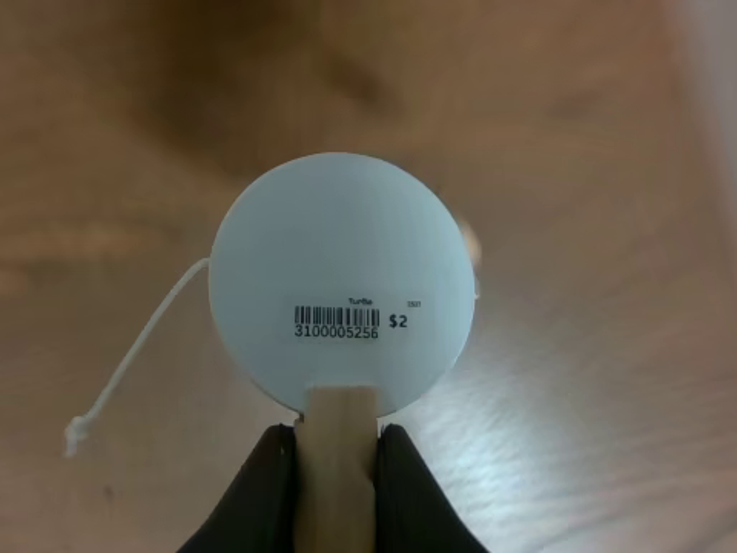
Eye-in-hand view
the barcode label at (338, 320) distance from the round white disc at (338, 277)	0.8 cm.
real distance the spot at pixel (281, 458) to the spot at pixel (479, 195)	15.7 cm.
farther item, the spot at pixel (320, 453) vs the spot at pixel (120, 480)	The spot at pixel (120, 480).
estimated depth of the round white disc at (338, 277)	8.9 cm.
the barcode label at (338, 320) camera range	8.8 cm.
